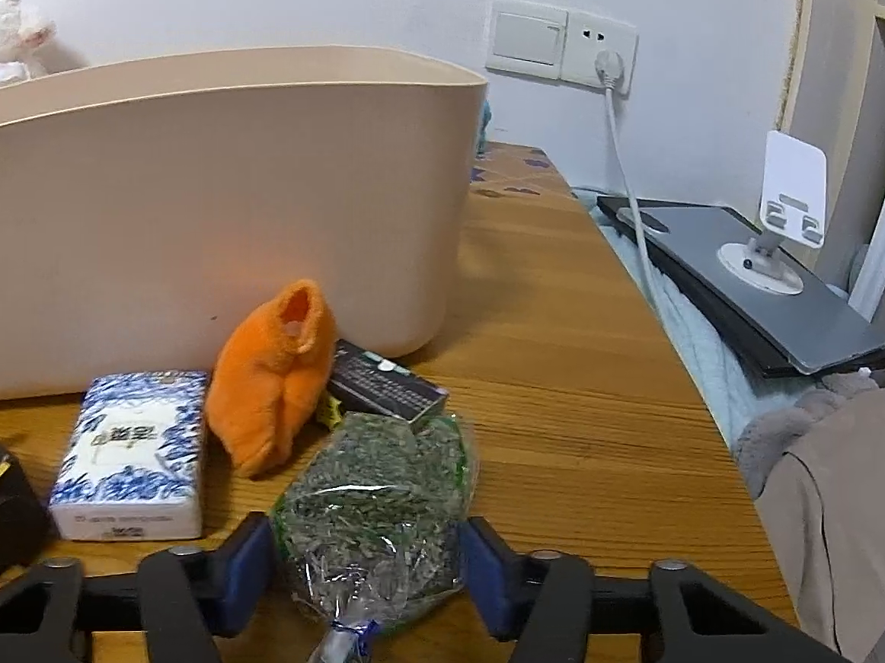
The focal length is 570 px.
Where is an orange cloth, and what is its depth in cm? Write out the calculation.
Location: (273, 367)
Edges: (232, 459), (311, 281)
Size in the image = √((311 − 232)² + (459 − 281)²) = 195 px
Actual size ≈ 6.2 cm
Distance = focal length × actual size ÷ size in the image = 570 × 6.2 ÷ 195 = 18.1 cm
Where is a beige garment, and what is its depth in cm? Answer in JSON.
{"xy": [844, 497], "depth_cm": 30.1}
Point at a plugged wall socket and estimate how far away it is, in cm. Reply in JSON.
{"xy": [590, 33], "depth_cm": 50.7}
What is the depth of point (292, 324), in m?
0.17
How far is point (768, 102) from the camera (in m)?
0.52
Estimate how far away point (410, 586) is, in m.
0.12
